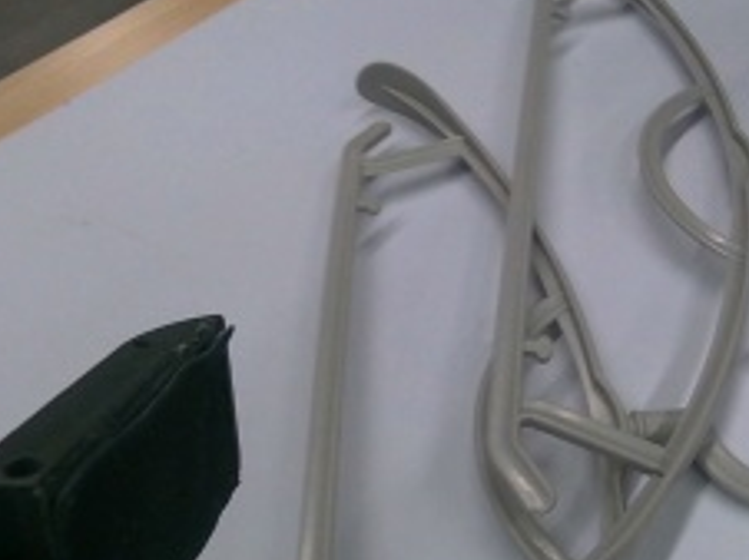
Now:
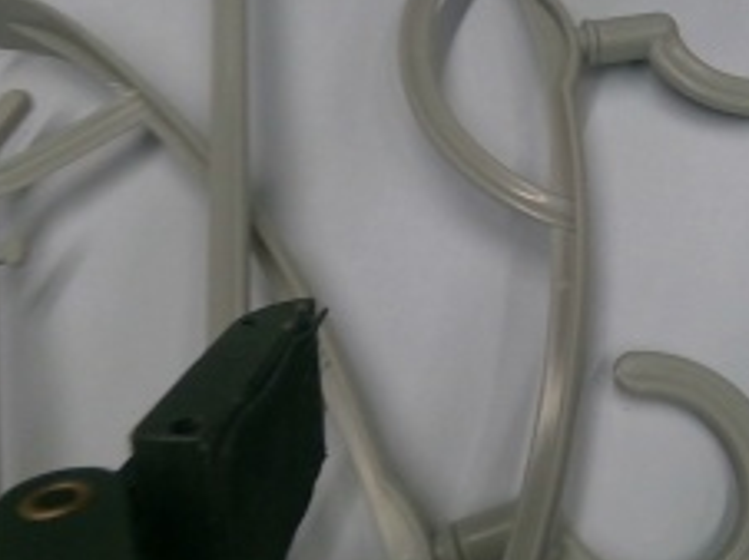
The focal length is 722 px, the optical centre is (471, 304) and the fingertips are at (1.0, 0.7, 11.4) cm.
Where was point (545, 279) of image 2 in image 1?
[719, 292]
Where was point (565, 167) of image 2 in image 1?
[742, 228]
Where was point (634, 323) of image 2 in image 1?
out of view
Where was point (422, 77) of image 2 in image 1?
[653, 162]
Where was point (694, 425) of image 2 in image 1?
out of view
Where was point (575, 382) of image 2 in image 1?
[731, 357]
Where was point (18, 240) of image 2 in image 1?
[375, 201]
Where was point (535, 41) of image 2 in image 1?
[727, 159]
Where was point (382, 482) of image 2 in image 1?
[595, 378]
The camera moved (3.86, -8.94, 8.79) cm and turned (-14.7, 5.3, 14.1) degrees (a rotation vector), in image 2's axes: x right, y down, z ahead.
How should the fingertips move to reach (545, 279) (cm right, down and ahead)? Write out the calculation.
Match in image 1: (719, 292)
Lens distortion: small
With the camera's turn undone = (719, 292) rotated by (14.7, -5.3, -14.1) degrees = (623, 52)
Shift in y = 52 − 279 = -227 px
Pixels from centre = 52 − 304 = -252 px
Depth = (focal length × move down − pixels from centre × move ahead) / shift = (722 × (-8.94) − (-252) × 8.79) / (-227) = (-6454.68 − (-2215.08)) / (-227) = -4239.6 / (-227) = 18.7 cm
Right of the camera = (x − centre x) × depth / focal length = (545 − 471) × 18.7 / 722 = 1.9 cm
Down from the camera = (y − centre y) × depth / focal length = (279 − 304) × 18.7 / 722 = -0.6 cm
Offset = (right, down, depth) − fingertips = (1.9, -0.6, 18.7) − (1.0, 0.7, 11.4) = (0.9, -1.3, 7.3) cm
Would the fingertips close on that exact spot? no
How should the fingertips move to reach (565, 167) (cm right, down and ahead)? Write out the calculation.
Match in image 1: (742, 228)
Lens distortion: small
With the camera's turn undone = (742, 228) rotated by (14.7, -5.3, -14.1) degrees = (634, -22)
Shift in y = -22 − 167 = -189 px
Pixels from centre = -22 − 304 = -326 px
Depth = (focal length × move down − pixels from centre × move ahead) / shift = (722 × (-8.94) − (-326) × 8.79) / (-189) = (-6454.68 − (-2865.54)) / (-189) = -3589.14 / (-189) = 19.0 cm
Right of the camera = (x − centre x) × depth / focal length = (565 − 471) × 19.0 / 722 = 2.5 cm
Down from the camera = (y − centre y) × depth / focal length = (167 − 304) × 19.0 / 722 = -3.6 cm
Offset = (right, down, depth) − fingertips = (2.5, -3.6, 19.0) − (1.0, 0.7, 11.4) = (1.5, -4.3, 7.6) cm
Would the fingertips close on that exact spot? no
